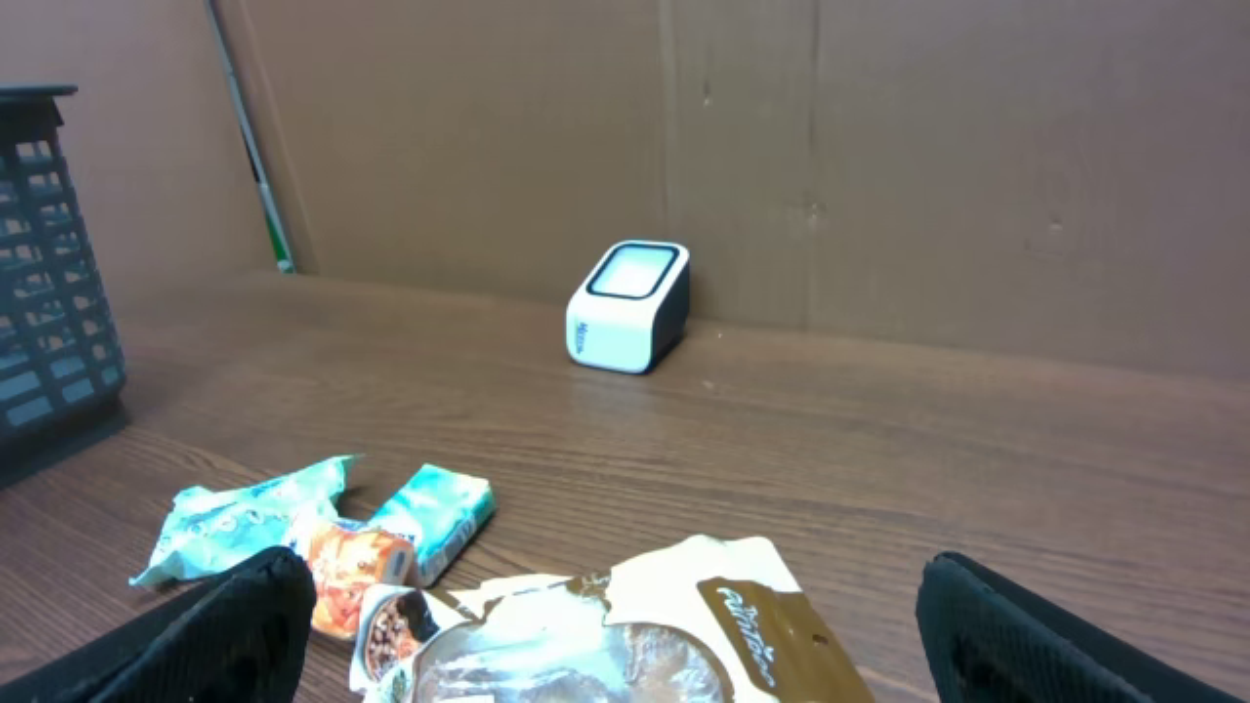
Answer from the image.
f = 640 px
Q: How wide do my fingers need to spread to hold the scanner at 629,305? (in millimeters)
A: Just about 120 mm.
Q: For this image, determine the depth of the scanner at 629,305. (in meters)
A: Depth: 0.563 m.
